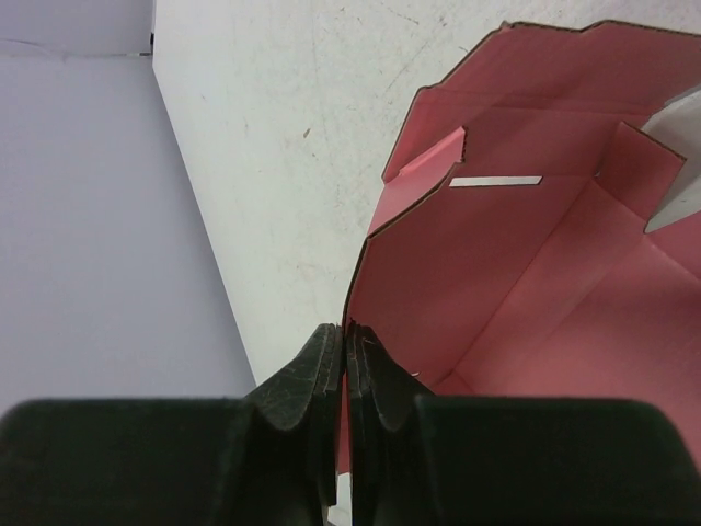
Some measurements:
From where the picture was taken, the point at (238, 140) is about 43.9 centimetres away.
Measured from the camera, the point at (192, 214) is 69.6 centimetres away.
The Euclidean distance from the point at (588, 214) to the paper box at (515, 275) measures 3.8 centimetres.
Between the point at (588, 214) and the paper box at (515, 275), the one lying at greater depth is the paper box at (515, 275).
In this image, the depth of the point at (272, 64) is roughly 33.0 centimetres.
In this image, the depth of the point at (328, 393) is roughly 8.4 centimetres.
